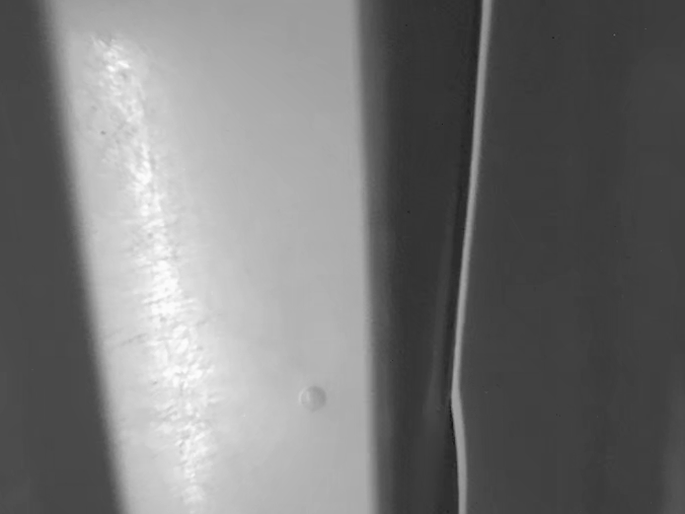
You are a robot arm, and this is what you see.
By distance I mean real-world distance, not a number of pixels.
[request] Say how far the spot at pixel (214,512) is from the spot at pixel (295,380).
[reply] 38 millimetres.
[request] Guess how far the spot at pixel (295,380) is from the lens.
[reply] 164 millimetres.
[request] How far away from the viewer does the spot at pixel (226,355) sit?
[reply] 164 millimetres.
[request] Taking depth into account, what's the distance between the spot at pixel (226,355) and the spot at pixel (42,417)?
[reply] 42 millimetres.
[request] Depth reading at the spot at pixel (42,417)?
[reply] 170 millimetres.
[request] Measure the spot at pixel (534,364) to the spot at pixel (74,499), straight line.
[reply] 111 millimetres.
